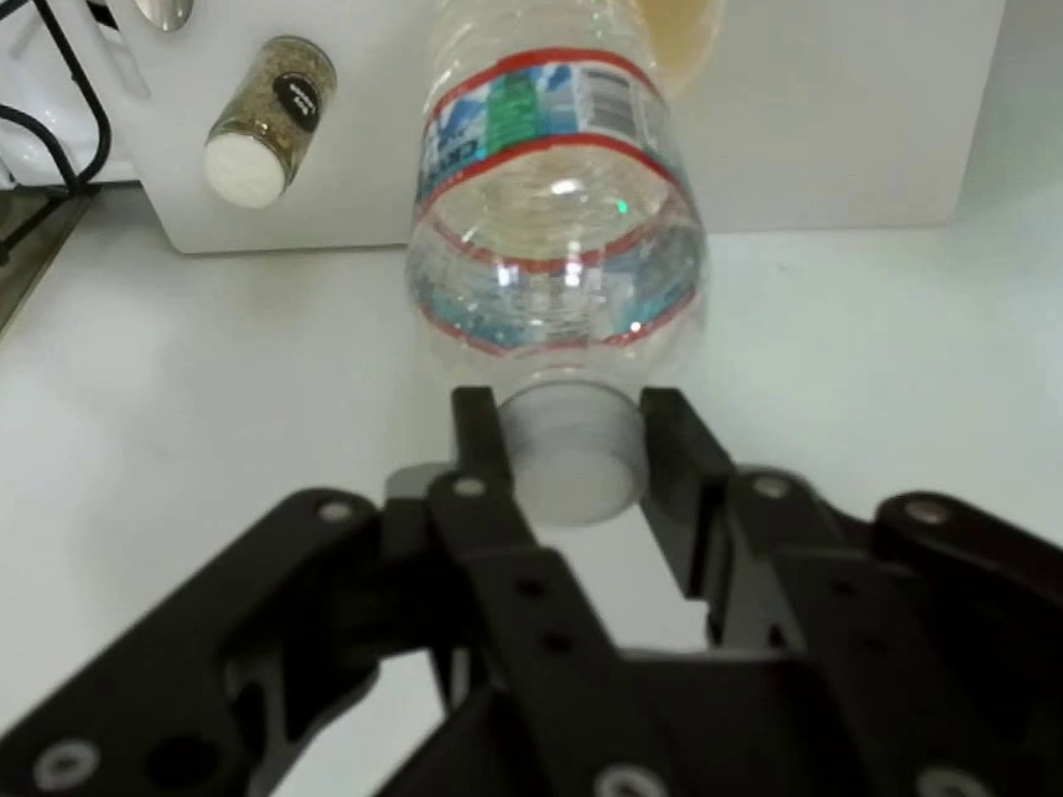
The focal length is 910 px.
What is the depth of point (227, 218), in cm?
56.1
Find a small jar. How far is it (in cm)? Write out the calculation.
Pixel: (262, 132)
Edges: (229, 102), (309, 142)
Span in the image = √((309 - 229)² + (142 - 102)²) = 89 px
Actual span ≈ 4.0 cm
Depth = focal length · actual span / span in the image = 910 · 4.0 / 89 = 40.9 cm
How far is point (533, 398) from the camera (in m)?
0.165
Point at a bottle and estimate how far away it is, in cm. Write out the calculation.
Pixel: (559, 234)
Edges: (416, 206), (700, 223)
Span in the image = √((700 - 416)² + (223 - 206)²) = 285 px
Actual span ≈ 5.9 cm
Depth = focal length · actual span / span in the image = 910 · 5.9 / 285 = 18.8 cm
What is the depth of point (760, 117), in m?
0.430
